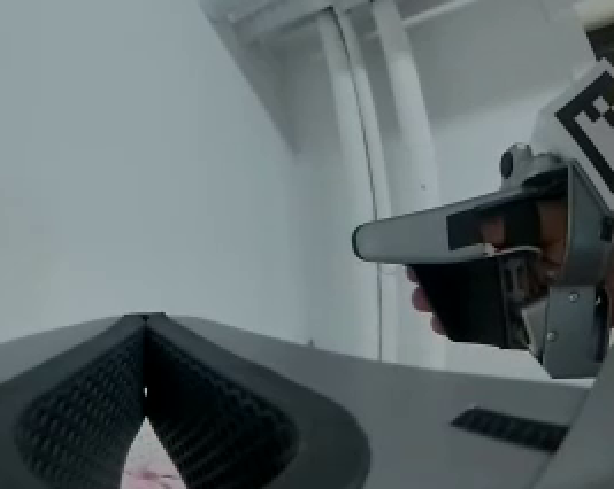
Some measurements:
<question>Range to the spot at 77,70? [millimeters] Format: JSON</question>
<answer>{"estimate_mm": 531}</answer>
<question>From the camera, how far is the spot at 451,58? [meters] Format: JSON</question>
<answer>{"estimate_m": 1.147}</answer>
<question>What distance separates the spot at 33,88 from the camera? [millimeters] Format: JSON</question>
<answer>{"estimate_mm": 447}</answer>
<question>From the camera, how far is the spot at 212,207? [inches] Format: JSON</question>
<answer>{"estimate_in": 36.7}</answer>
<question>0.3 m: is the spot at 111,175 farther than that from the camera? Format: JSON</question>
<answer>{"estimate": true}</answer>
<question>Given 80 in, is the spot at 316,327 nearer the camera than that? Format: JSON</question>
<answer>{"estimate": true}</answer>
